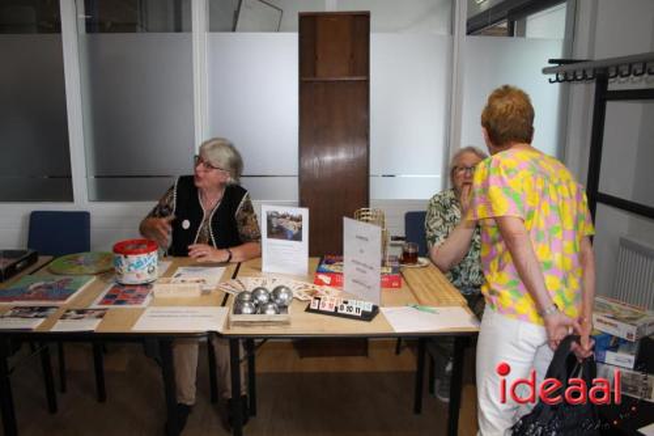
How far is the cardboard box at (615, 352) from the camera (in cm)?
203.3
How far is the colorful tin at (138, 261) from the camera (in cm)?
196.8
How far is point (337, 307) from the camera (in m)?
1.780
